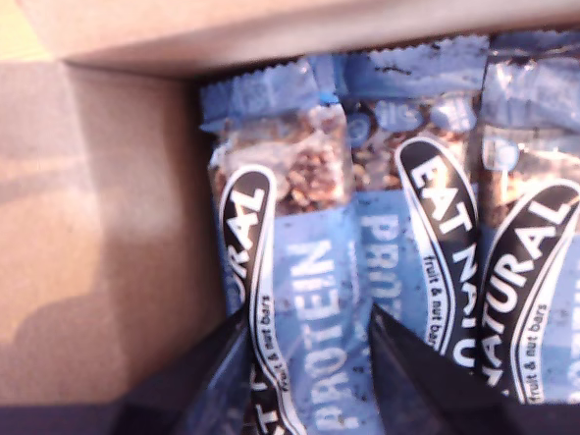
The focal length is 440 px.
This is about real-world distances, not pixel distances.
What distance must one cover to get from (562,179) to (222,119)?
0.289ft

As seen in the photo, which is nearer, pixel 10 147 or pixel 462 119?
pixel 10 147

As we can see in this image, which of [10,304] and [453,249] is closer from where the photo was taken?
[10,304]

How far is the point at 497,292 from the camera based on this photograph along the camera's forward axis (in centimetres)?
12.0

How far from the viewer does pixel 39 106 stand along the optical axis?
0.088 meters

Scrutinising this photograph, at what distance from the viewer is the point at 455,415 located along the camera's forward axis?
0.236 ft

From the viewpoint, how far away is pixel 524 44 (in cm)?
11.4

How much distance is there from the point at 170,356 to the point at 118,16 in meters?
0.080

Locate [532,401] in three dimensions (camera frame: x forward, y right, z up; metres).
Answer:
(0.122, 0.067, -0.051)

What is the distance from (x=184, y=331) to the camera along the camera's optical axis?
0.402 ft

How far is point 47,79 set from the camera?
0.087m

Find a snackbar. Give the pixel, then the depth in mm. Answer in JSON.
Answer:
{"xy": [312, 276], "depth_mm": 114}

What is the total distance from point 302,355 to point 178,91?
79 mm

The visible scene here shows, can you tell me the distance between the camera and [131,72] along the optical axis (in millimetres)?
104

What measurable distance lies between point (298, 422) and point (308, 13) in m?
0.101

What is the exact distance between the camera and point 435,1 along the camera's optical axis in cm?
7.9

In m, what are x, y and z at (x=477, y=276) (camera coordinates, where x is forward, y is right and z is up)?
(0.124, 0.052, -0.016)

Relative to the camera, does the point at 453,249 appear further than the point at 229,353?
Yes
